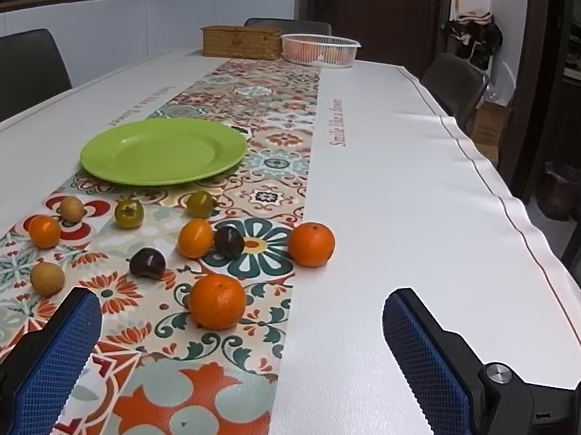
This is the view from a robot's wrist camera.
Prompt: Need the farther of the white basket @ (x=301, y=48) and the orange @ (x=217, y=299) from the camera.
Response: Ranking the white basket @ (x=301, y=48) and the orange @ (x=217, y=299) by depth, the farther comes out as the white basket.

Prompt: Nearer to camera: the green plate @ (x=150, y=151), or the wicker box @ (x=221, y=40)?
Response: Of the wicker box @ (x=221, y=40) and the green plate @ (x=150, y=151), the one nearer the lens is the green plate.

